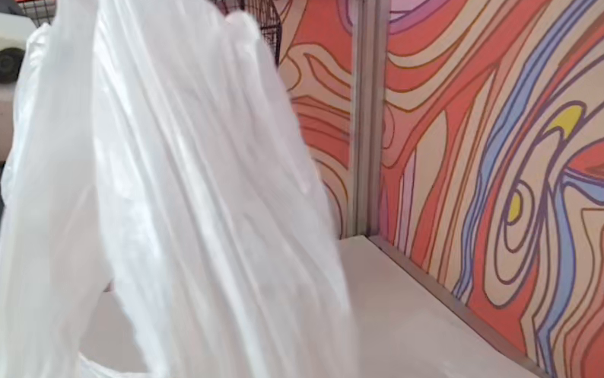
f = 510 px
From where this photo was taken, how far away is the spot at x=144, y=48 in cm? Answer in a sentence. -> Seen from the camera, the spot at x=144, y=48 lies at a depth of 9.3 cm.
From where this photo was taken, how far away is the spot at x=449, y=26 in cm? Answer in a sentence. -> Seen from the camera, the spot at x=449, y=26 lies at a depth of 69.5 cm.
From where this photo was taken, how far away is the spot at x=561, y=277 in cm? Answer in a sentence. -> Seen from the camera, the spot at x=561, y=277 lies at a depth of 60.0 cm.
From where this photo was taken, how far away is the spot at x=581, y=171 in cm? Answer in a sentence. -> Seen from the camera, the spot at x=581, y=171 lies at a depth of 56.8 cm.
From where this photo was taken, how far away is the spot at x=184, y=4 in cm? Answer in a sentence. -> Seen from the camera, the spot at x=184, y=4 lies at a depth of 10.1 cm.
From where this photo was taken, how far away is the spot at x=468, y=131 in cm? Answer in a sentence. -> Seen from the camera, the spot at x=468, y=131 lies at a depth of 69.2 cm.
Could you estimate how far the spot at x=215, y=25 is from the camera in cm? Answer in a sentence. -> The range from the camera to the spot at x=215, y=25 is 10.2 cm.
